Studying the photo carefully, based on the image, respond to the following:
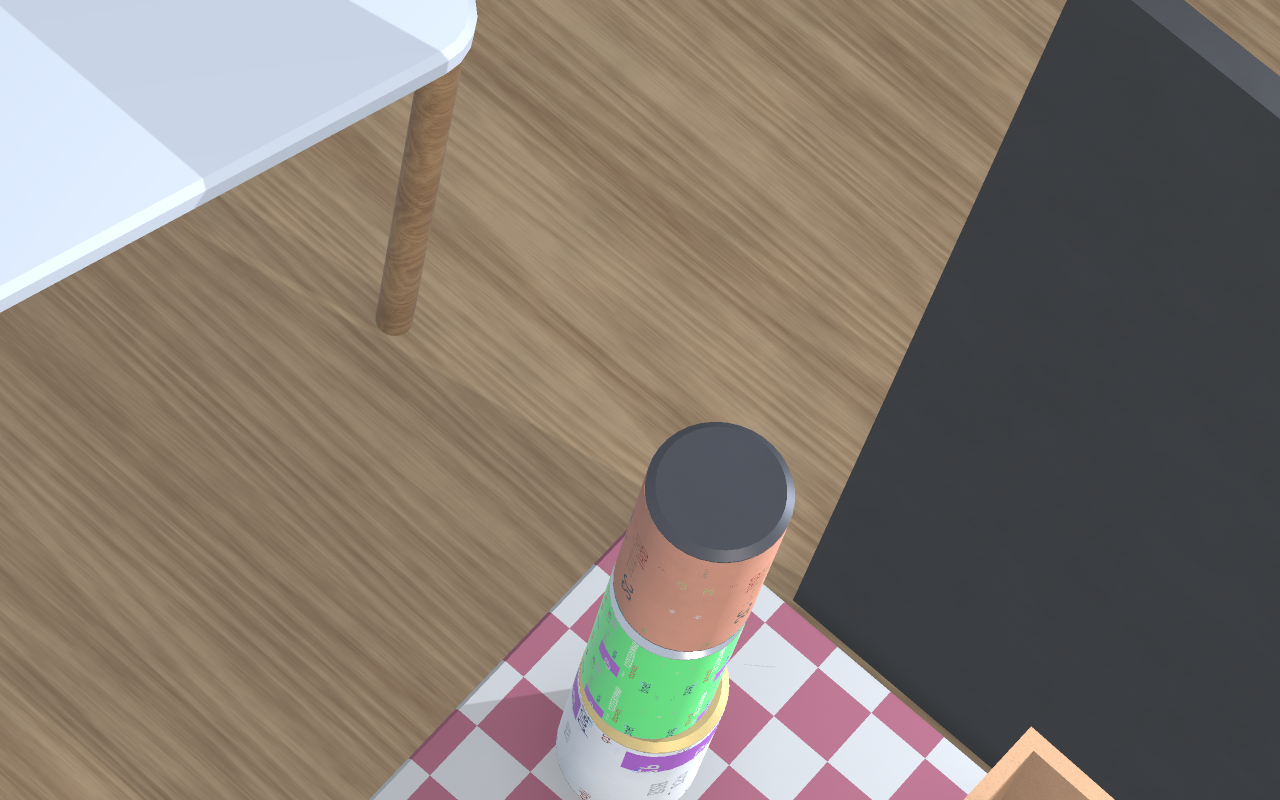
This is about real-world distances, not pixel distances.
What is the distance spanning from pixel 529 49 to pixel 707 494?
4.749 ft

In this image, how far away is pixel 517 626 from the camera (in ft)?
10.036

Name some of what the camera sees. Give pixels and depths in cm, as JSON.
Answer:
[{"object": "can", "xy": [702, 536], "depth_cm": 182.9}]

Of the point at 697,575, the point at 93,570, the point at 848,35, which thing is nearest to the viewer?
the point at 697,575

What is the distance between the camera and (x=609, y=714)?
2033 mm

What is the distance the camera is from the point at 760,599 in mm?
2204

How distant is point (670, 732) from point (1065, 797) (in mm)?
199

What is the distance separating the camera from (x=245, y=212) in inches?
124.47

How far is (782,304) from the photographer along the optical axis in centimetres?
318.8

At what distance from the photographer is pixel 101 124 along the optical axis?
8.741 ft

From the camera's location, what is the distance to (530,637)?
2.179 meters

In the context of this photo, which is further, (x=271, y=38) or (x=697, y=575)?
(x=271, y=38)

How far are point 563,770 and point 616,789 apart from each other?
4.5 centimetres

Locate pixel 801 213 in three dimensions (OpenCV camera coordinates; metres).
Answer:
(0.123, -0.142, 3.221)

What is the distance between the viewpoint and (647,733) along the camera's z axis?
2.036m

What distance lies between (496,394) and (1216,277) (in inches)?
34.73

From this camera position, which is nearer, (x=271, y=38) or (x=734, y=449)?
(x=734, y=449)

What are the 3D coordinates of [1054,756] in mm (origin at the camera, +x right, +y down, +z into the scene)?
(202, 173, 2061)
